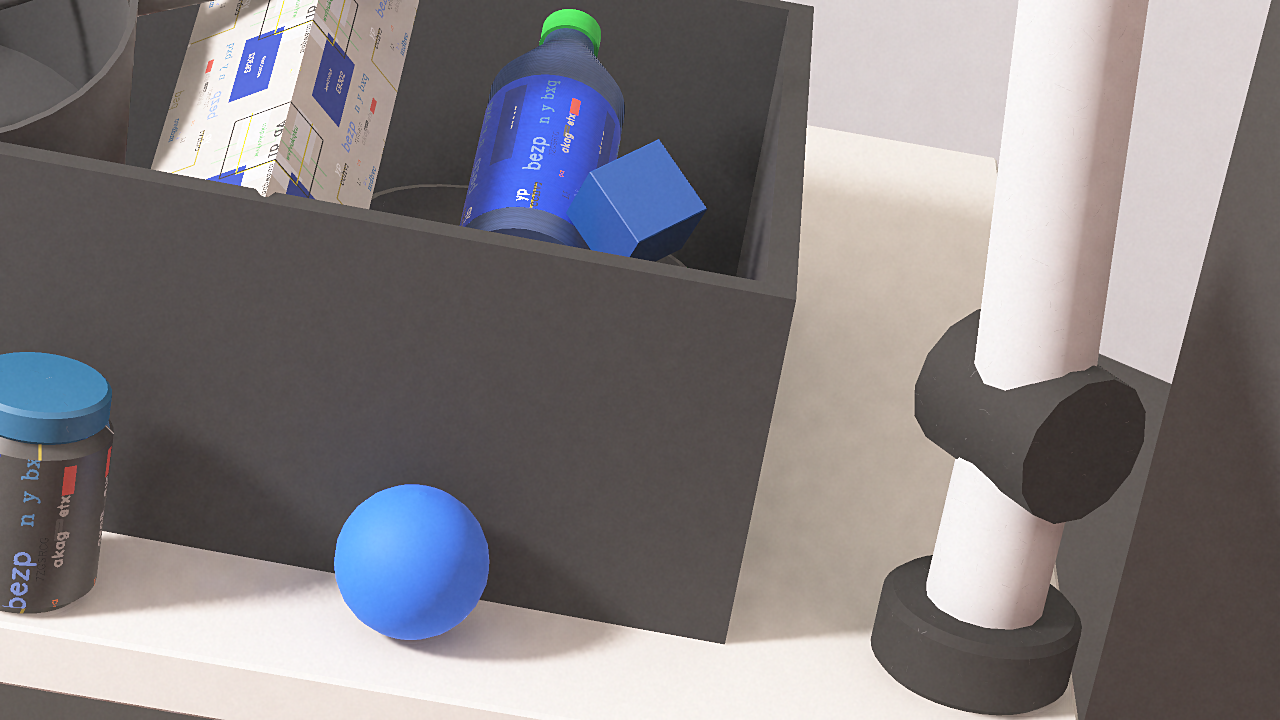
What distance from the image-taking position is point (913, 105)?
172.67 inches

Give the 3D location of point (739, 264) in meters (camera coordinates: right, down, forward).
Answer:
(0.054, -0.052, 1.855)

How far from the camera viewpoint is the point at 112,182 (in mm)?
1459

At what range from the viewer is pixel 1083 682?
353.0cm

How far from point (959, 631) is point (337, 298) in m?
0.31

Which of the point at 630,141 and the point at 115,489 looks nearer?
the point at 115,489

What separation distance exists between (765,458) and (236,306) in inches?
13.32

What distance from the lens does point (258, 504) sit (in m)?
1.52

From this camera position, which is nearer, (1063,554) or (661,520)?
(661,520)

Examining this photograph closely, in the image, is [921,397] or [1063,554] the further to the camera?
[1063,554]

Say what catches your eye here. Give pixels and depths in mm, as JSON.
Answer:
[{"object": "ball", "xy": [411, 562], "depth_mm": 1446}]

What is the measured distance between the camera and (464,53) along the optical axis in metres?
1.83

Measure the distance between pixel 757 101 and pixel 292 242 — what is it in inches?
17.12

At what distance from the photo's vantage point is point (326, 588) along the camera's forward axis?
59.62 inches

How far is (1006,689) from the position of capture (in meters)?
1.50

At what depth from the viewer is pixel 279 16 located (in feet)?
5.09

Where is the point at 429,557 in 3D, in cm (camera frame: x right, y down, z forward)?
(-8.9, 8.3, 144.8)

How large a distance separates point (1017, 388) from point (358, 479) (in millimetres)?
291
